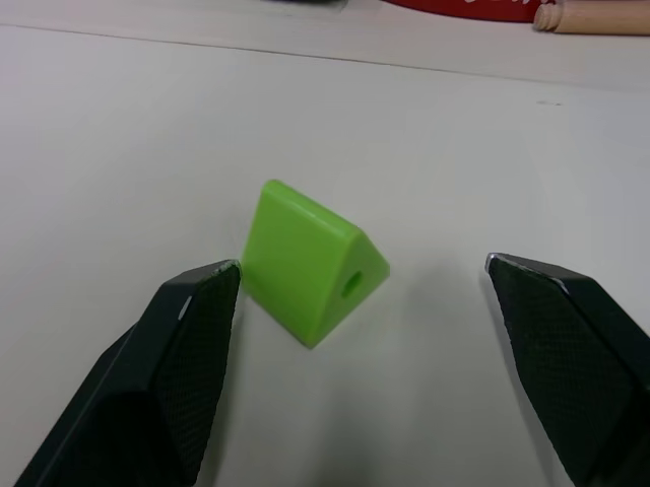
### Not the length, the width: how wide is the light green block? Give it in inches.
roughly 1.5 inches

